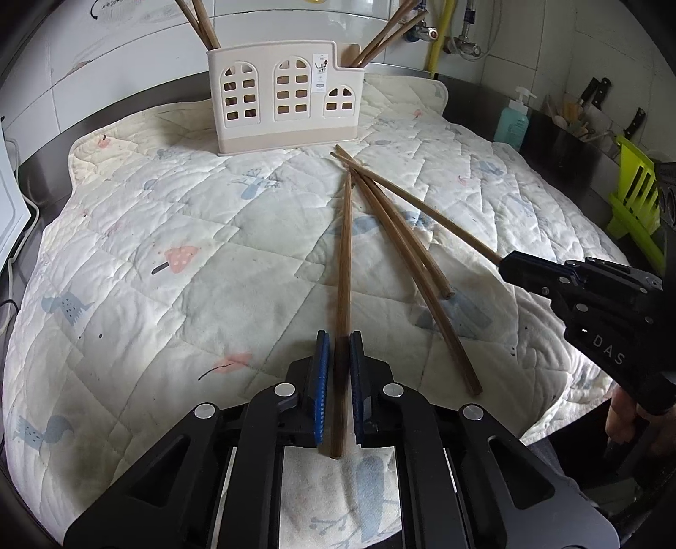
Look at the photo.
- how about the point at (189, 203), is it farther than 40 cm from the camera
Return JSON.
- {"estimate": false}
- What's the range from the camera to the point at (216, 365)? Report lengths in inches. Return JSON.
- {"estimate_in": 4.6}
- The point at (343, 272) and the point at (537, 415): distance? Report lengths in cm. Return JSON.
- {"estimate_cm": 15.2}
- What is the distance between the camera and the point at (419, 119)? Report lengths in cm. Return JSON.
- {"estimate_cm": 46.0}
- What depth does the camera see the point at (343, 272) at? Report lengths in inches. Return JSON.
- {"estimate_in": 6.3}
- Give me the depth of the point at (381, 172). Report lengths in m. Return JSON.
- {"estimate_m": 0.264}
